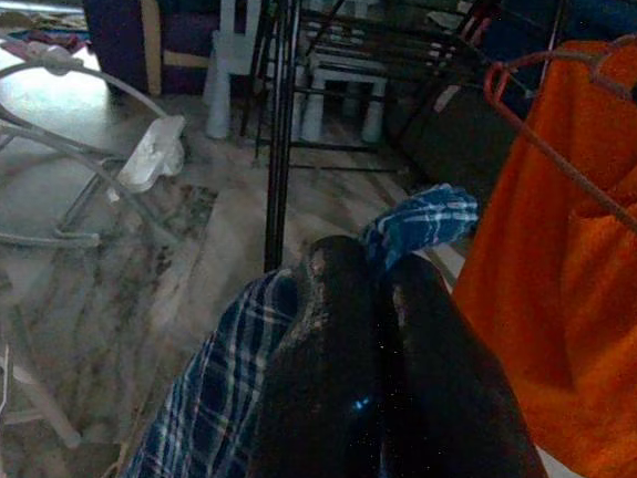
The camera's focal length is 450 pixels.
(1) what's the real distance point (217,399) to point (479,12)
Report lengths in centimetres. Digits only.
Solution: 133.4
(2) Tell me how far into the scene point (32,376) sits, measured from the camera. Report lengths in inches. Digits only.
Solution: 19.1
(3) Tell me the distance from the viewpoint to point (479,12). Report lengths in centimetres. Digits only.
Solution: 119.0
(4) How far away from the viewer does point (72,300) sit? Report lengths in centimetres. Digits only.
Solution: 89.9
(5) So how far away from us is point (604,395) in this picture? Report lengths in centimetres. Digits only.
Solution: 47.9
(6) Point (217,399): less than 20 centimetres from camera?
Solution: yes
